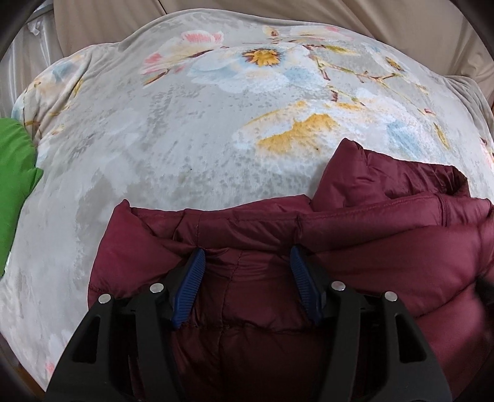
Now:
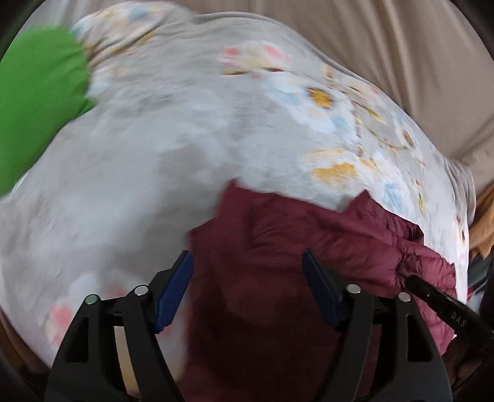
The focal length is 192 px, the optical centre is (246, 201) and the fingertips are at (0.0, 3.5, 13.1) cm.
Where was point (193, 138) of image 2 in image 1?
[104, 169]
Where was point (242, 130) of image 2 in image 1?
[155, 135]
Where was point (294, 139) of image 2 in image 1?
[226, 114]
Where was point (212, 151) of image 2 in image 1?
[120, 176]
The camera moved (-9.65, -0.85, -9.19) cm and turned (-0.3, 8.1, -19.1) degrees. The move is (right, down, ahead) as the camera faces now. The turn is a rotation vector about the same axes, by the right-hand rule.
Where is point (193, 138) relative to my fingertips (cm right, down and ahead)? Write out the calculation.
Match in image 1: (104, 169)
Lens distortion: too large to triangulate
Depth ≈ 24.9 cm
Right of the camera ≈ -7.3 cm
Down from the camera ≈ -8.8 cm
Offset = (right, down, depth) − fingertips = (-7.3, -8.8, 24.9) − (0.0, 3.5, 13.1) = (-7.3, -12.3, 11.8) cm
Is that point where the fingertips would close? no
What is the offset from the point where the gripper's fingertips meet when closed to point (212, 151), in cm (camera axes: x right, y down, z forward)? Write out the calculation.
Match in image 1: (120, 176)
Lens distortion: too large to triangulate
Depth ≈ 24.5 cm
Right of the camera ≈ -4.5 cm
Down from the camera ≈ -6.6 cm
Offset = (right, down, depth) − fingertips = (-4.5, -6.6, 24.5) − (0.0, 3.5, 13.1) = (-4.5, -10.1, 11.4) cm
Is that point where the fingertips would close? no
